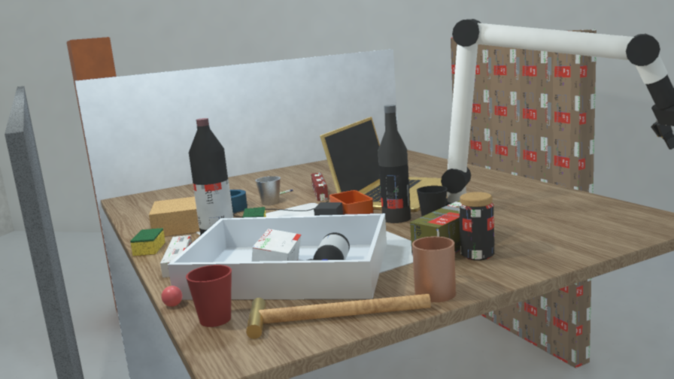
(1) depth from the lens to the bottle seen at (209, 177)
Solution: 1.50 metres
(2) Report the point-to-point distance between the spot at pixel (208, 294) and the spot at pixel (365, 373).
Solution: 1.59 metres
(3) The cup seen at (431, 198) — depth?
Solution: 1.53 metres
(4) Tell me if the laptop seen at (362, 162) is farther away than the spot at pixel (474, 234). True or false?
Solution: True
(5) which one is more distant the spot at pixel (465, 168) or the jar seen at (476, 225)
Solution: The spot at pixel (465, 168)
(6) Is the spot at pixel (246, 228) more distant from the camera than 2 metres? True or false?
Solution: False
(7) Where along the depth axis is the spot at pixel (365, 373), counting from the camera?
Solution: 2.52 metres
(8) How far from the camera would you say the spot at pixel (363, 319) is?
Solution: 1.08 metres
